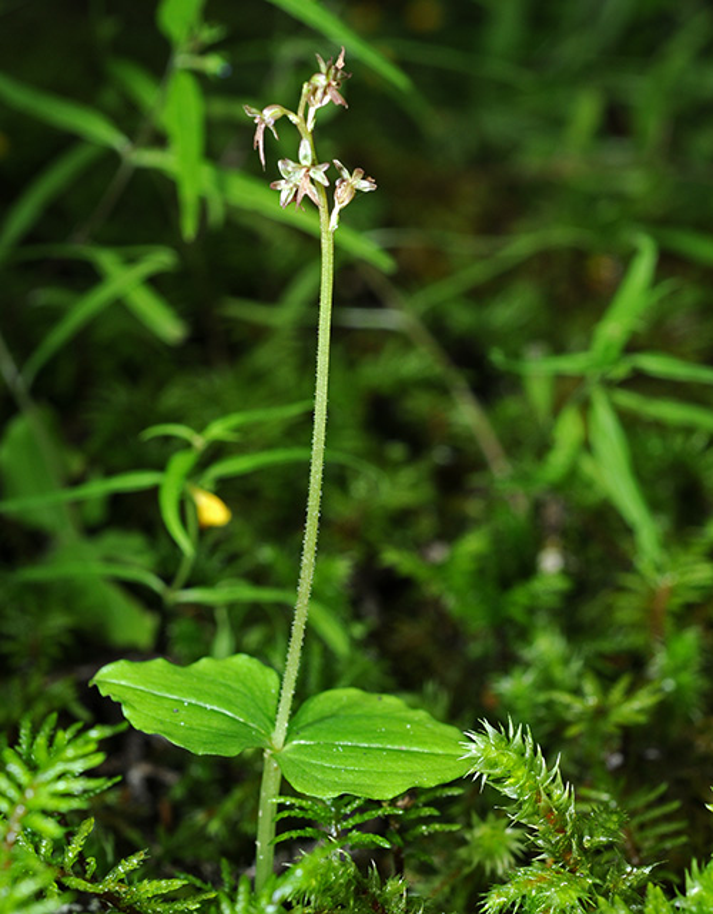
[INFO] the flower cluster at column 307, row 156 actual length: 1.8 cm
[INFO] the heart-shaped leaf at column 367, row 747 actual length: 1.9 cm
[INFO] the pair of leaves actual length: 4.2 cm
